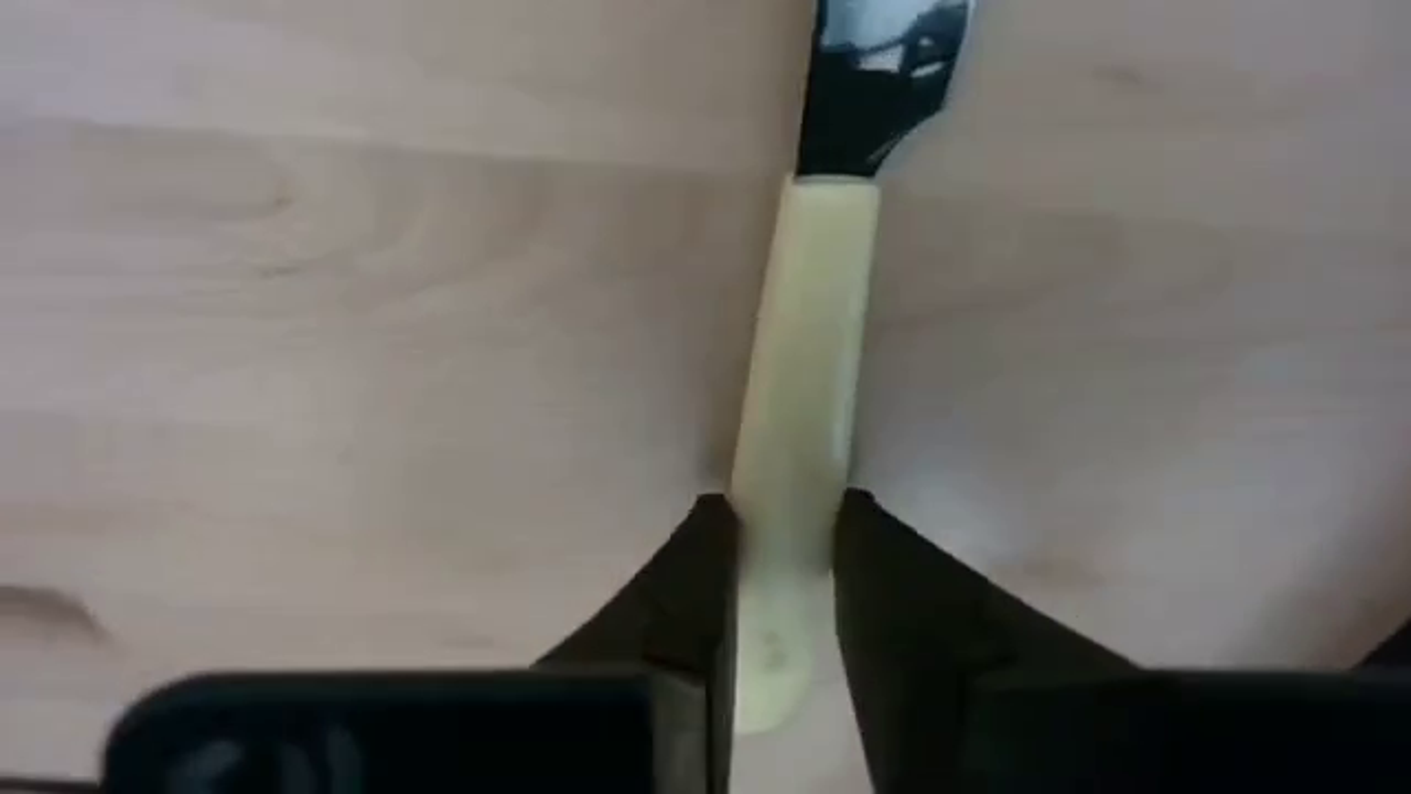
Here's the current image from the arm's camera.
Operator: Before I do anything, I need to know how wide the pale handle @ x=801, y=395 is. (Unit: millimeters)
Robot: The pale handle @ x=801, y=395 is roughly 16 mm across.
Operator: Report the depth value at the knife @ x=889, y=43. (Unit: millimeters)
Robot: The knife @ x=889, y=43 has a depth from the camera of 70 mm.
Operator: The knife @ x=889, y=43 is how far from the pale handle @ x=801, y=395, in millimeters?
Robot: The direct distance between the pale handle @ x=801, y=395 and the knife @ x=889, y=43 works out to 43 mm.
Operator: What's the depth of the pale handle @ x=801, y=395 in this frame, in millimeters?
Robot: The camera's distance to the pale handle @ x=801, y=395 comes out to 94 mm.
